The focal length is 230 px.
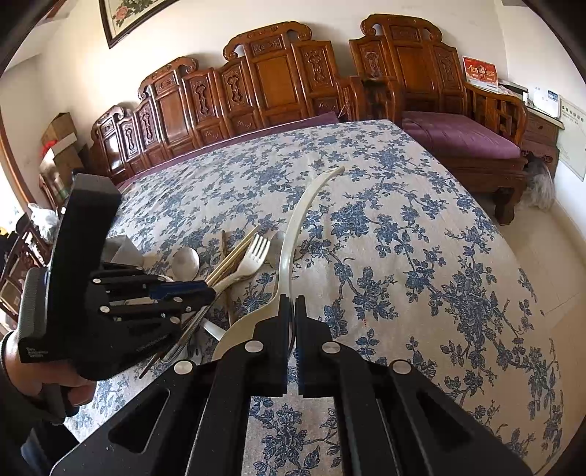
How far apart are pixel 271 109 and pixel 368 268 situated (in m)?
1.208

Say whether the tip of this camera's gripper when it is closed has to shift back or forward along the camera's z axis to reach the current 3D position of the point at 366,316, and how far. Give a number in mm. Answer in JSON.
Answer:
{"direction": "forward", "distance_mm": 52}

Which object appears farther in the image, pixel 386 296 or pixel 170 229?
pixel 170 229

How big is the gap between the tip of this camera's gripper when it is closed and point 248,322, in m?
0.032

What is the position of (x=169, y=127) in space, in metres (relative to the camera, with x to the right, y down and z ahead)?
(-0.824, -0.804, 1.197)

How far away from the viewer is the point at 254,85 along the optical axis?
1.030m

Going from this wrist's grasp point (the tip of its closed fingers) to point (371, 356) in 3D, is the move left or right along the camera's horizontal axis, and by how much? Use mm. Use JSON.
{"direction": "right", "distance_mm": 62}

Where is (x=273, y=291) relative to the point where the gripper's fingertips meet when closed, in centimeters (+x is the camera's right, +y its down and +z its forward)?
(-1.9, 0.8, 9.5)

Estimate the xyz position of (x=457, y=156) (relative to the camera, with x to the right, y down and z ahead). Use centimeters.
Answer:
(59.2, -32.5, 59.5)

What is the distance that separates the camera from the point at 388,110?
2.211 ft

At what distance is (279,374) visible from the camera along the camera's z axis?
0.230 feet

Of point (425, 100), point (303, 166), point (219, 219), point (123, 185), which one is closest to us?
point (219, 219)

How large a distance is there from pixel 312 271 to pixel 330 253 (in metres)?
0.030

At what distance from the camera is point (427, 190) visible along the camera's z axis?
28.1 cm

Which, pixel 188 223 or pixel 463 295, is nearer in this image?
pixel 463 295

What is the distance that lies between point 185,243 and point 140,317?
21.6cm

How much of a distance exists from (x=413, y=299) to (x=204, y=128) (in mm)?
1441

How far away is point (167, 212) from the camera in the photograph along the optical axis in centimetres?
41.4

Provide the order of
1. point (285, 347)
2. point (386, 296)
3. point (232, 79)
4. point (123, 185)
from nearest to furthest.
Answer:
point (285, 347) → point (386, 296) → point (232, 79) → point (123, 185)

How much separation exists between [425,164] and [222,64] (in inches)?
52.85

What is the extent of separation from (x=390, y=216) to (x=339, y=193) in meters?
0.088

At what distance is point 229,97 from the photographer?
108.2 centimetres

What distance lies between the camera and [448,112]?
35.79 inches

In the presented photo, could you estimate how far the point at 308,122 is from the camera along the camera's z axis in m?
1.016

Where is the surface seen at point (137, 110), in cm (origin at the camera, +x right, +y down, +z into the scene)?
(-111.9, -99.3, 112.8)

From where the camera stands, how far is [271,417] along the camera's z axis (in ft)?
0.446

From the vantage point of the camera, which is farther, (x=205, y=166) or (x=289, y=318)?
(x=205, y=166)
